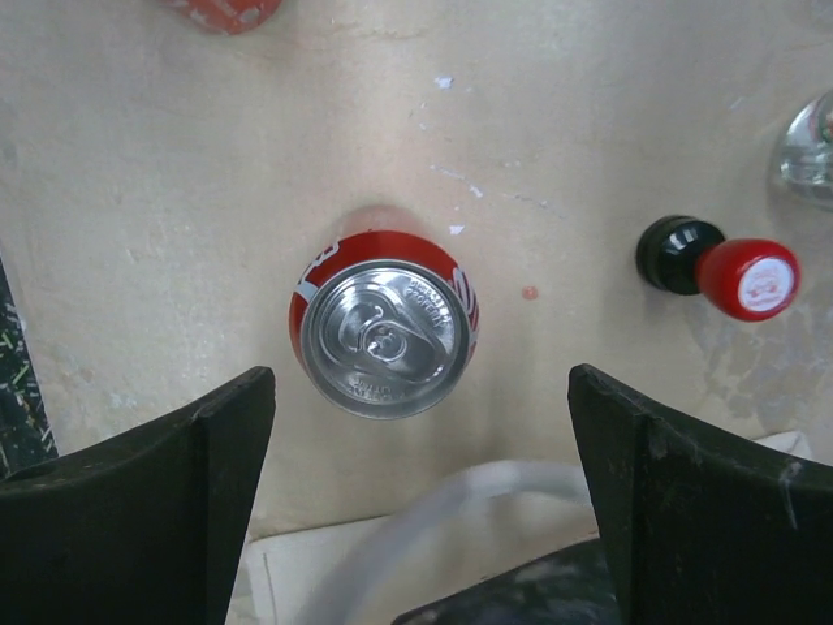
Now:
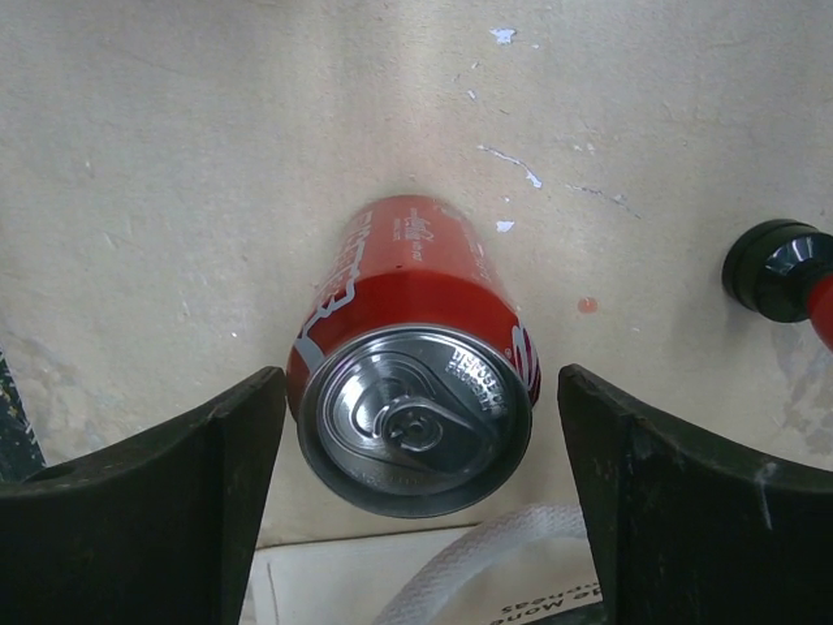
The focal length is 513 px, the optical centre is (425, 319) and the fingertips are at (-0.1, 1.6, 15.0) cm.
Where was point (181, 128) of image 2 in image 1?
[194, 160]
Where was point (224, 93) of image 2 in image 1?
[229, 132]
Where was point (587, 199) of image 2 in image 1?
[520, 205]
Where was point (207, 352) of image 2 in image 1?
[211, 350]
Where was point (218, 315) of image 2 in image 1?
[221, 316]
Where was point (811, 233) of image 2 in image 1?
[692, 222]
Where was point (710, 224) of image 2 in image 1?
[619, 221]
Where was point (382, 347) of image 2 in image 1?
[359, 280]
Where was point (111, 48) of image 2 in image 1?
[140, 101]
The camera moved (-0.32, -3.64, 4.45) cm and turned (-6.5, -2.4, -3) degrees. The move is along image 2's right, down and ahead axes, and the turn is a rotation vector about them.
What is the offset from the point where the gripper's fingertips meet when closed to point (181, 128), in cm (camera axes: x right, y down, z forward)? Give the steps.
In image 1: (194, 160)
Lens distortion: small
With the camera's turn undone = (194, 160) rotated by (6.5, 2.4, 3) degrees = (220, 85)
Parallax in y = 85 - 128 = -43 px
Pixels from centre = 85 - 319 = -234 px
Depth = (focal length × move down - pixels from centre × move ahead) / parallax = (513 × (-3.64) - (-234) × 4.45) / (-43) = (-1867.32 - (-1041.3)) / (-43) = -826.02 / (-43) = 19.2 cm
Right of the camera ≈ -9.3 cm
Down from the camera ≈ -7.3 cm
Offset = (right, down, depth) - fingertips = (-9.3, -7.3, 19.2) - (-0.1, 1.6, 15.0) = (-9.2, -8.9, 4.2) cm
Between the fingers? no
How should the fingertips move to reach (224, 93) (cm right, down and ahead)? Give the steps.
In image 1: (229, 132)
Lens distortion: small
With the camera's turn undone = (229, 132) rotated by (6.5, 2.4, 3) degrees = (256, 56)
Parallax in y = 56 - 93 = -37 px
Pixels from centre = 56 - 319 = -263 px
Depth = (focal length × move down - pixels from centre × move ahead) / parallax = (513 × (-3.64) - (-263) × 4.45) / (-37) = (-1867.32 - (-1170.35)) / (-37) = -696.97 / (-37) = 18.8 cm
Right of the camera = (x - centre x) × depth / focal length = (224 - 425) × 18.8 / 513 = -7.4 cm
Down from the camera = (y - centre y) × depth / focal length = (93 - 319) × 18.8 / 513 = -8.3 cm
Offset = (right, down, depth) - fingertips = (-7.4, -8.3, 18.8) - (-0.1, 1.6, 15.0) = (-7.3, -9.9, 3.8) cm
Between the fingers? no
